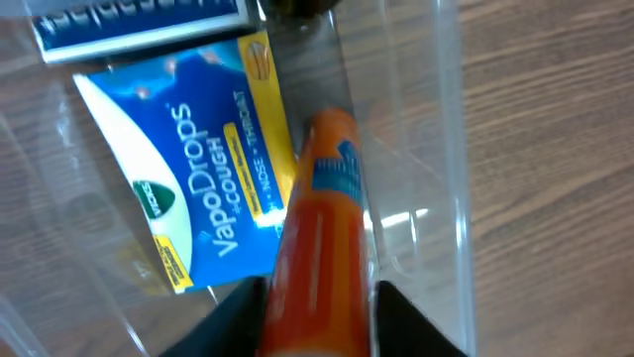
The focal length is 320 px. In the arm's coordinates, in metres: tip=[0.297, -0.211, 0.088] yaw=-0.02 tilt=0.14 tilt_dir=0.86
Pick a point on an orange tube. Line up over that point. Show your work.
Orange tube: pixel (327, 258)
Spot straight below the gripper: (301, 180)
Offset right in the picture ≈ 0.002 m
Offset up in the picture ≈ 0.016 m (as if seen from straight overhead; perspective puts the point's pixel below the landing spot)
Picture right, in the arm's axes = (cos(yaw), sin(yaw)) = (cos(-0.02), sin(-0.02)) = (1.000, -0.020)
Picture up, in the arm's axes = (-sin(yaw), cos(yaw)) = (0.020, 1.000)
Move = offset right × picture right + offset up × picture up = 0.002 × (1.000, -0.020) + 0.016 × (0.020, 1.000) = (0.002, 0.016) m
New position = tip + move = (0.297, -0.211) + (0.002, 0.016) = (0.299, -0.195) m
Length of the move = √(0.002² + 0.016²) = 0.016 m
Already lined up (within 0.02 m)? 0.016 < 0.02, so yes
